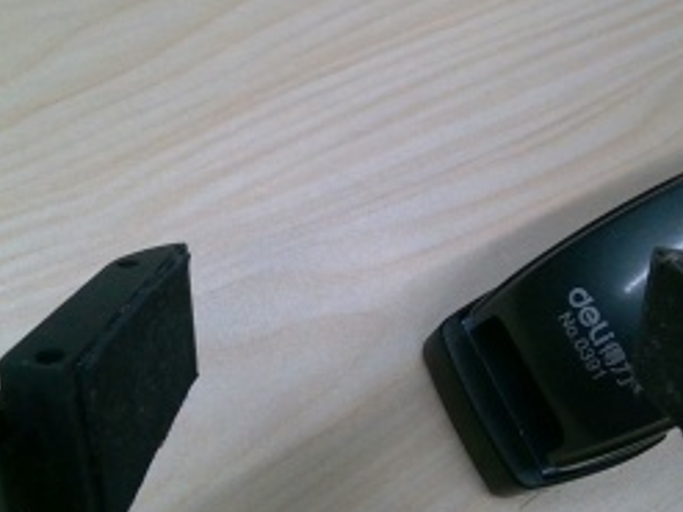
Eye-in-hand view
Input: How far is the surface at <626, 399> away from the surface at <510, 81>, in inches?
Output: Somewhere around 4.9 inches.
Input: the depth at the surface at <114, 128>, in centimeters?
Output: Its depth is about 18.4 centimeters.
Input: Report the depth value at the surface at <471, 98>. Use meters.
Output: It's about 0.201 meters away.
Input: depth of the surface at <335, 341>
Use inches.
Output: 6.3 inches from the camera.
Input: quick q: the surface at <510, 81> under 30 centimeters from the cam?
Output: yep
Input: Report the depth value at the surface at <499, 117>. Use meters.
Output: Around 0.198 meters.
